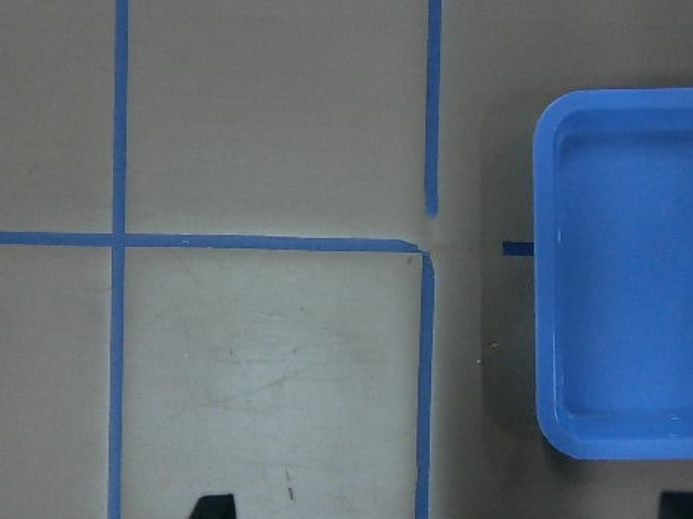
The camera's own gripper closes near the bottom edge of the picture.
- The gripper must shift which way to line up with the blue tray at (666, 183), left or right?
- right
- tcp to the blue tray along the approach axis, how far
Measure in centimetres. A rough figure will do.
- approx. 38 cm
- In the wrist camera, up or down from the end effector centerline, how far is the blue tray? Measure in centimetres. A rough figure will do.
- 7 cm up
